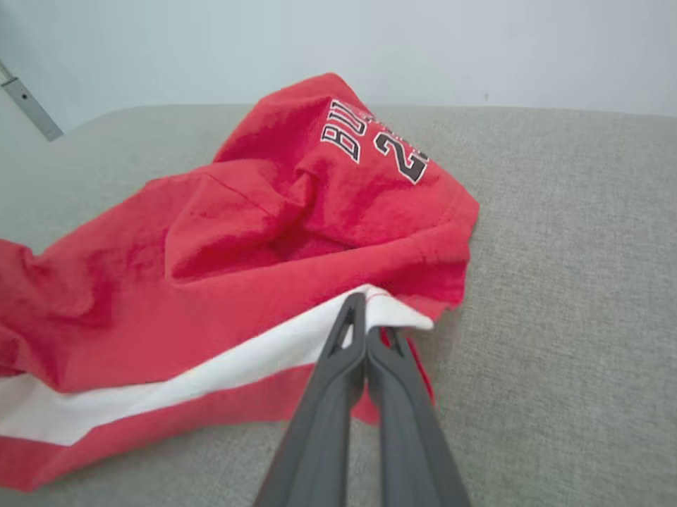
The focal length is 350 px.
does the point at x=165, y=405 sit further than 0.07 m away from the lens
yes
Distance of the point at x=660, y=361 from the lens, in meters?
Maybe 0.126 m.
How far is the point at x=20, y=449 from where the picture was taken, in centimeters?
I'd estimate 15.6 cm.
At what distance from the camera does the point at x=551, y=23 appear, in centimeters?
The point at x=551, y=23 sits about 40.8 cm away.
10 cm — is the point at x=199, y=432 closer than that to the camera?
no
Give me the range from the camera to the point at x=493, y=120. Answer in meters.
The camera is 0.269 m from the point at x=493, y=120.
